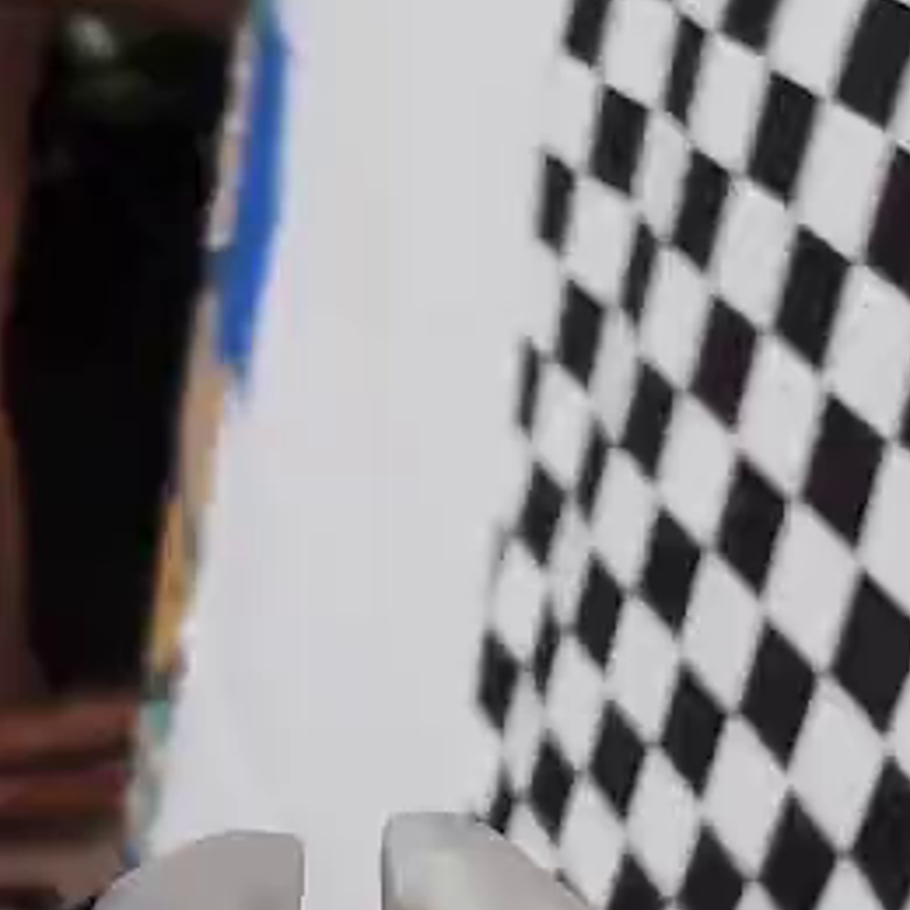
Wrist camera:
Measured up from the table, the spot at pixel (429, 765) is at 0.0 centimetres.
